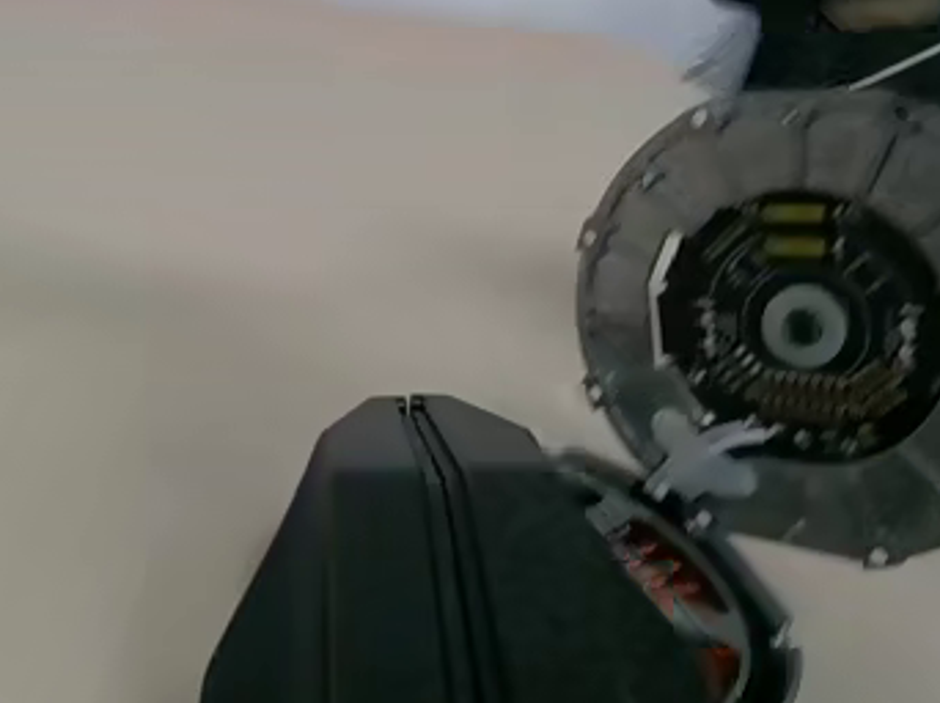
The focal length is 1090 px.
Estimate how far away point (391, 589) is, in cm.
6.6
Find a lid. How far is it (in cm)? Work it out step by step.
Pixel: (831, 278)
Opposite edges: (832, 91), (832, 553)
Size in pixels = 553 - 91 = 462 px
Actual size ≈ 7.6 cm
Depth = focal length × actual size / size in pixels = 1090 × 7.6 / 462 = 17.9 cm
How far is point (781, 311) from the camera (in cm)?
18.0
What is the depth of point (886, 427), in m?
0.17
